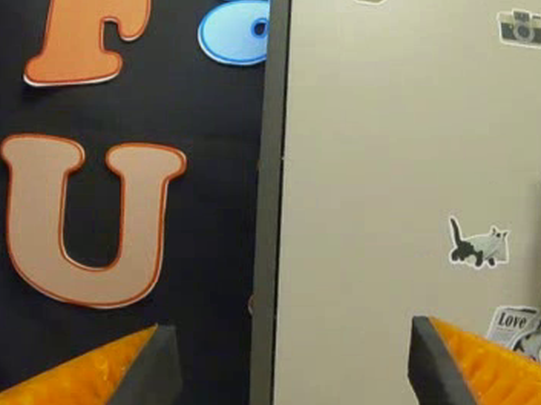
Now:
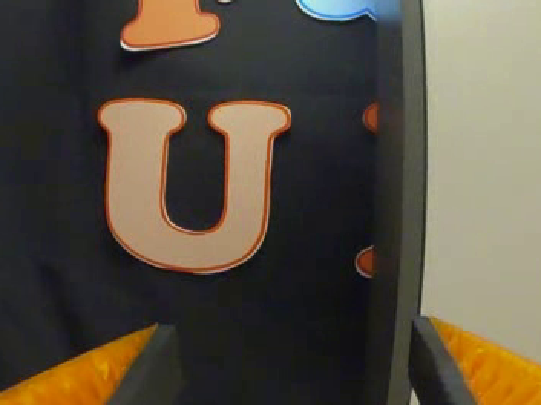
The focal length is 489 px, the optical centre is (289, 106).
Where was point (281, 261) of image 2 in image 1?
[173, 300]
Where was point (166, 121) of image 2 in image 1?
[65, 159]
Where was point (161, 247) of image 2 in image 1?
[60, 281]
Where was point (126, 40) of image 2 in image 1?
[30, 75]
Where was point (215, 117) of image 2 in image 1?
[112, 157]
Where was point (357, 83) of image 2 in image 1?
[252, 130]
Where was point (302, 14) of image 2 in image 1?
[205, 56]
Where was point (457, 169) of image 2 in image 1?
[310, 242]
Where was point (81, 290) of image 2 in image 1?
out of view
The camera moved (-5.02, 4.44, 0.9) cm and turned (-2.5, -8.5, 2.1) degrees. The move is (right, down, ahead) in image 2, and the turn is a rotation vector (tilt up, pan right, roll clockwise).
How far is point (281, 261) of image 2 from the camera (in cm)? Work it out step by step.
In image 1: (173, 300)
Lens distortion: too large to triangulate
Depth ≈ 73.3 cm
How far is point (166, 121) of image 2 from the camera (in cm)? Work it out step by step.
In image 1: (65, 159)
Lens distortion: too large to triangulate
Depth ≈ 76.6 cm
